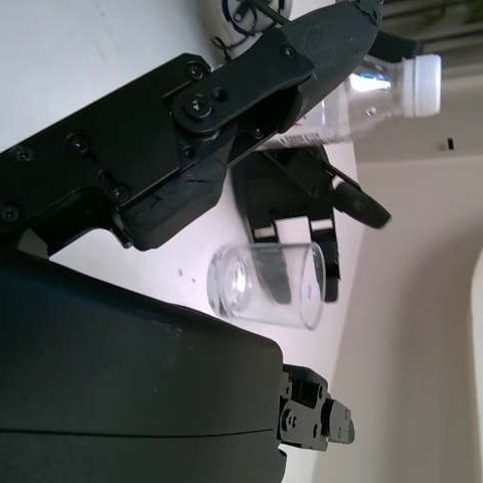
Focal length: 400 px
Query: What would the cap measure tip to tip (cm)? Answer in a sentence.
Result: The longest side of the cap is approximately 3.2cm.
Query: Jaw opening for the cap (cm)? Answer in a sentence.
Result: Measured across, the cap comes to 1.9cm.
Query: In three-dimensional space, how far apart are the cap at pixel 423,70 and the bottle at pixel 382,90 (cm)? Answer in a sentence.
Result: The bottle at pixel 382,90 lies at a distance from the cap at pixel 423,70 of about 2.2cm.
